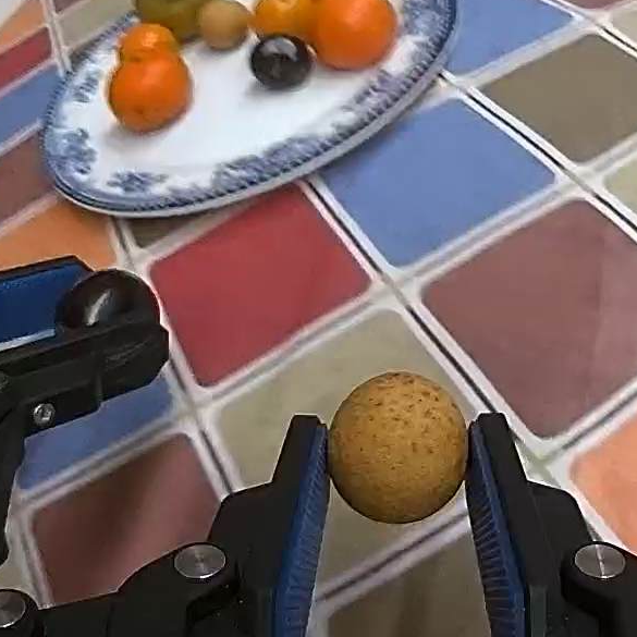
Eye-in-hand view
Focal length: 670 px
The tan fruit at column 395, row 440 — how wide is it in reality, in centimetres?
Approx. 2.4 cm.
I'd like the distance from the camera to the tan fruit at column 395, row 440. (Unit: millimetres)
Approx. 109 mm.
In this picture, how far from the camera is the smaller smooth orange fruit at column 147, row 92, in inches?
Approx. 11.1 in.
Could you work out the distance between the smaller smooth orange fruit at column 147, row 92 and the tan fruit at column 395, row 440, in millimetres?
Approx. 232 mm.
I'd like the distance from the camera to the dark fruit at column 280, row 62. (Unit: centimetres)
Approx. 28.6 cm.
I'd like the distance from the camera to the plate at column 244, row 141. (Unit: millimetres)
Approx. 279 mm.
